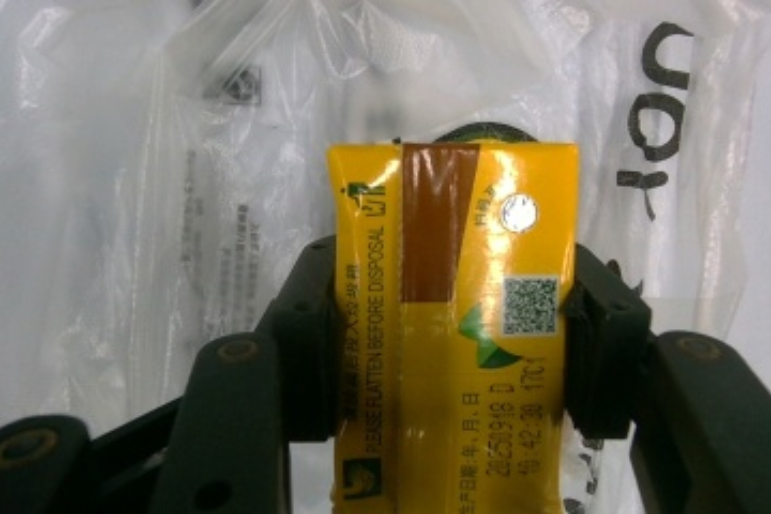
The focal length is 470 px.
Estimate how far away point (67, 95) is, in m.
0.159
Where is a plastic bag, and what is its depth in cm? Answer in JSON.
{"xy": [658, 106], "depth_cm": 18.2}
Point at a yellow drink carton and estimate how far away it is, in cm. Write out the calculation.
Location: (455, 322)
Endpoints: (345, 328), (564, 328)
Size in the image = 564 - 345 = 219 px
Actual size ~ 3.7 cm
Distance = focal length * actual size / size in the image = 470 * 3.7 / 219 = 7.9 cm
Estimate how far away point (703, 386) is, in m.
0.061
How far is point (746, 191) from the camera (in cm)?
19.8
